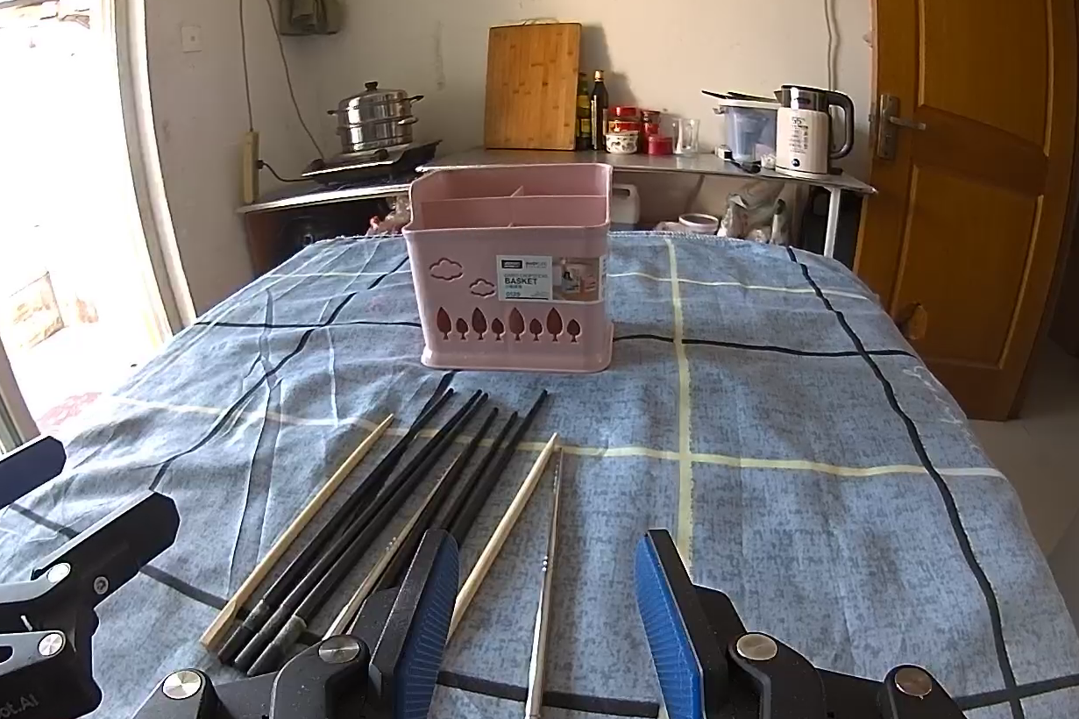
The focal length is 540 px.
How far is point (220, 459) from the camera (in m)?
0.32
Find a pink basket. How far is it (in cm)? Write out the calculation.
Location: (509, 247)
Opposite edges: (411, 267), (605, 267)
Span in the image = 605 - 411 = 194 px
True span ≈ 14.0 cm
Distance = focal length · true span / span in the image = 540 · 14.0 / 194 = 39.0 cm
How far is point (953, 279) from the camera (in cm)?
124.9
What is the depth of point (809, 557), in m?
0.24
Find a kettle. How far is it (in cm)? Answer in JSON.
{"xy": [806, 136], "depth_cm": 108.8}
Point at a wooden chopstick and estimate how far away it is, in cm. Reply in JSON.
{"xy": [212, 635], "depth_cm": 20.4}
